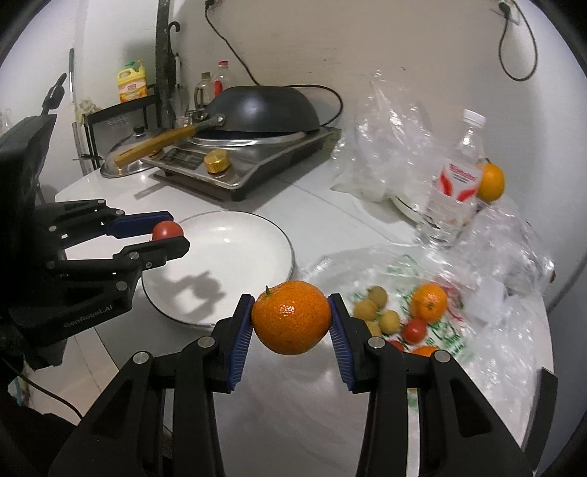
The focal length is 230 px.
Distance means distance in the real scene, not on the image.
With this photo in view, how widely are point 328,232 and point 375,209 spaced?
0.125 meters

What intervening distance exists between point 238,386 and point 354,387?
14.1cm

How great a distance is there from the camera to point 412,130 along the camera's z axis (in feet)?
0.858

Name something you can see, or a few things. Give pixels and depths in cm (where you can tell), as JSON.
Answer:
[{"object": "small tomato", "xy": [415, 329], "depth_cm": 18.9}, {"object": "water bottle", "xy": [453, 191]}, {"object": "crinkled clear plastic bag", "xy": [495, 330]}, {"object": "yellow bottle", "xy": [131, 85], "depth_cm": 63.5}]

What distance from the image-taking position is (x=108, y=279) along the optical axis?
0.101 meters

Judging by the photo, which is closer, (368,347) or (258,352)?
(368,347)

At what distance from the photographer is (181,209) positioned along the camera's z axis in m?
0.363

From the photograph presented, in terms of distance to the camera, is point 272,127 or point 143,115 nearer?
point 272,127

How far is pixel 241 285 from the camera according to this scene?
0.242 m

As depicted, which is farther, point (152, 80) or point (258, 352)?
point (152, 80)

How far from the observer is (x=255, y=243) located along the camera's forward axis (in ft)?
0.944

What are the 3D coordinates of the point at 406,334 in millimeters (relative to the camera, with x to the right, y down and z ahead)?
(118, 96, 193)

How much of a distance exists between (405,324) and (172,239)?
9.57 inches

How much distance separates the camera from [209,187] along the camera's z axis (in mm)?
392

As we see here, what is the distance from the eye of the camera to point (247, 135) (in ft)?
1.336

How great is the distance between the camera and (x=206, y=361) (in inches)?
2.71

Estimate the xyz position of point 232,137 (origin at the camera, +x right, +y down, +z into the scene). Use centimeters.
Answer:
(-11.5, -20.3, 40.3)

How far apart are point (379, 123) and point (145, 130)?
678mm
